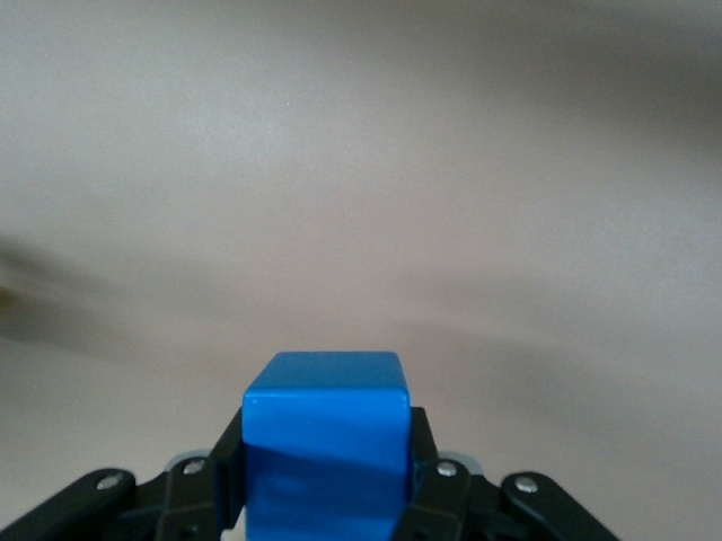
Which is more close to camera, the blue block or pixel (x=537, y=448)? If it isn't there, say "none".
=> The blue block
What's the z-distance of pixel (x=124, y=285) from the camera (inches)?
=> 17.4 inches
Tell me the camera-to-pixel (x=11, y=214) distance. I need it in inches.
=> 17.3 inches
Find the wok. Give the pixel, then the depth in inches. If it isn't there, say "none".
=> none
